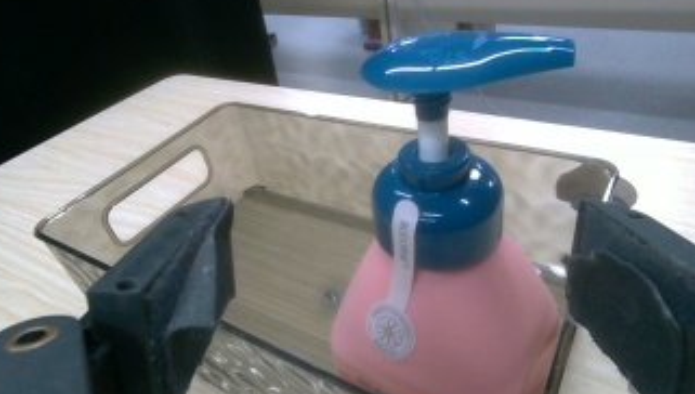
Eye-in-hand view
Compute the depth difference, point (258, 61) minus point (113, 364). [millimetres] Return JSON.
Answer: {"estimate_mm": 1311}
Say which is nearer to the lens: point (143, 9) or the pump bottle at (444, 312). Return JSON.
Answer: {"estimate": "pump bottle at (444, 312)"}
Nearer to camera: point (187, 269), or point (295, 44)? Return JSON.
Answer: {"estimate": "point (187, 269)"}
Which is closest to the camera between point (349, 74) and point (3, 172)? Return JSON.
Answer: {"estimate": "point (3, 172)"}
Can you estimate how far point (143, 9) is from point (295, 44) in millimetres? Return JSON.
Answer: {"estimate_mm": 1373}
